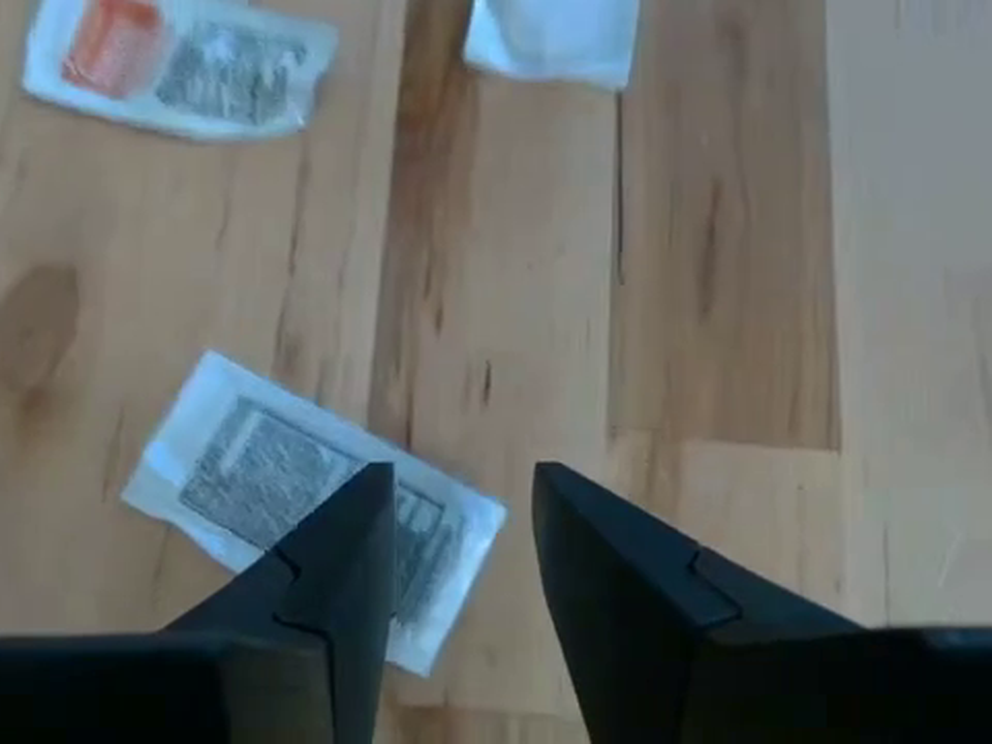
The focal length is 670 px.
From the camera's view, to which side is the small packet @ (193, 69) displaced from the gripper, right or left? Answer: left
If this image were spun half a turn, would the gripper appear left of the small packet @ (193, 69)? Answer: yes
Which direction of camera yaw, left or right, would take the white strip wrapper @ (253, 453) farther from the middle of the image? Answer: right
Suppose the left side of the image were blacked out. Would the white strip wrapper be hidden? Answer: yes
